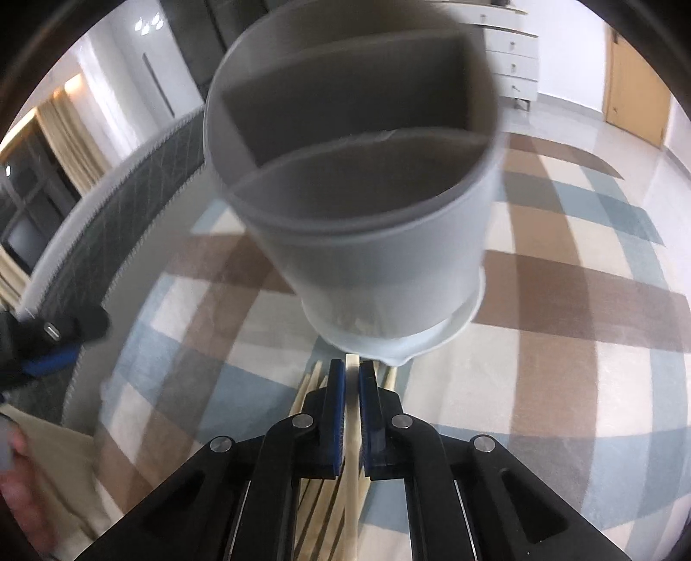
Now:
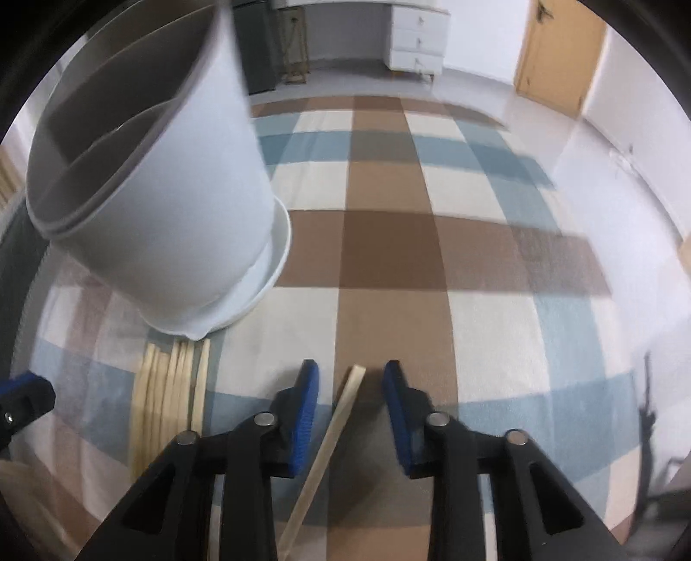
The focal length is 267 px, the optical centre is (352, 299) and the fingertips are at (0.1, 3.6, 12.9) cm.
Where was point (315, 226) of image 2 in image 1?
[493, 267]
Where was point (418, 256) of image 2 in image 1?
[574, 306]
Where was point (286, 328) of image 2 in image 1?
[473, 362]
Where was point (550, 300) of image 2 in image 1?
[661, 354]
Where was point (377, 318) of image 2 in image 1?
[547, 360]
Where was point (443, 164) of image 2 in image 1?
[582, 216]
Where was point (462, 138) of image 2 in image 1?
[590, 187]
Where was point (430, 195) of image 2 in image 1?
[577, 247]
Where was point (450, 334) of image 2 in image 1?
[596, 379]
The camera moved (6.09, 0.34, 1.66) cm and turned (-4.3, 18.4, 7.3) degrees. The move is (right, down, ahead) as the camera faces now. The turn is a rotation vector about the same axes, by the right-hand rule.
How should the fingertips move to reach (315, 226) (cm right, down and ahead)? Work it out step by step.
Match in image 1: (493, 267)
Lens distortion: too large to triangulate
Depth: about 17.1 cm
Right of the camera: about -2.5 cm
Down from the camera: about -4.8 cm
Offset = (right, down, depth) - fingertips = (-2.5, -4.8, 17.1) - (0.1, 3.6, 12.9) = (-2.6, -8.4, 4.2) cm
Would the fingertips close on that exact spot? no
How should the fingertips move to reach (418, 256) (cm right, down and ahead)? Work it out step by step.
Match in image 1: (574, 306)
Lens distortion: too large to triangulate
Depth: about 16.0 cm
Right of the camera: about 4.1 cm
Down from the camera: about -2.7 cm
Offset = (right, down, depth) - fingertips = (4.1, -2.7, 16.0) - (0.1, 3.6, 12.9) = (4.0, -6.3, 3.1) cm
Would the fingertips close on that exact spot? no
